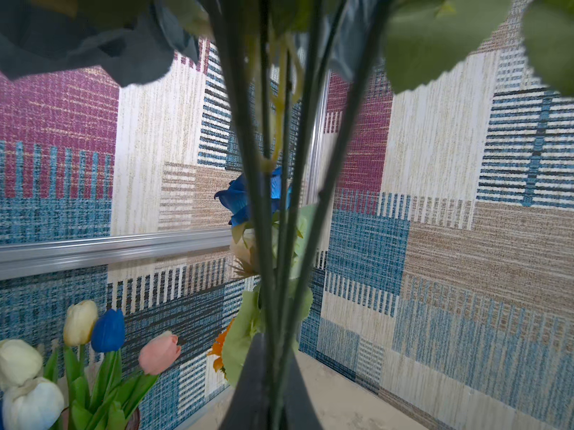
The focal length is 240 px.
In terms of distance to the camera, which is greater: the point at (360, 353) or the point at (513, 318)?
(a) the point at (513, 318) (b) the point at (360, 353)
Answer:
b
How much distance separates the camera from the point at (441, 350)?
(a) 21 centimeters (b) 63 centimeters (c) 107 centimeters (d) 37 centimeters
Answer:
b
the depth at the point at (263, 394)?
(a) 2 centimeters (b) 4 centimeters (c) 7 centimeters (d) 3 centimeters
Answer:
c
How far away does the point at (259, 392) sit from the point where this was shot?
(a) 12 centimeters (b) 39 centimeters (c) 7 centimeters (d) 22 centimeters
Answer:
c
depth of the point at (150, 125)
(a) 8 centimeters (b) 17 centimeters (c) 81 centimeters (d) 37 centimeters
Answer:
d
How far off is the point at (174, 165) from whoever took this picture?
(a) 65 centimeters (b) 42 centimeters
Answer:
b
